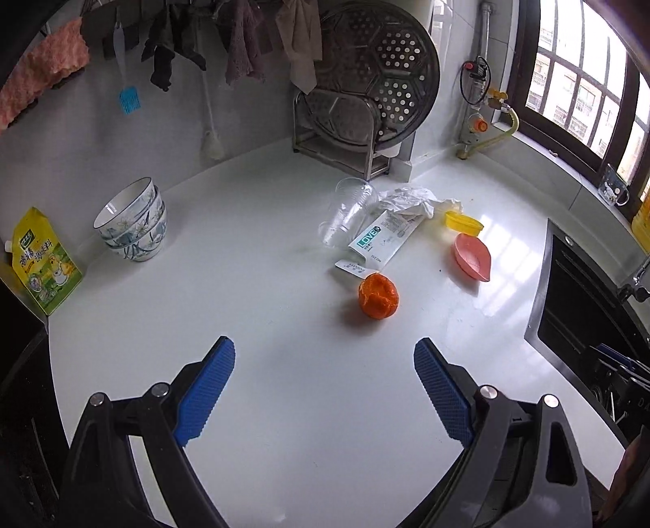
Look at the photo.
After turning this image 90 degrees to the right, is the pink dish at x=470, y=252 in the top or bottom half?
bottom

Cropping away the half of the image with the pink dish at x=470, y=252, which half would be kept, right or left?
left

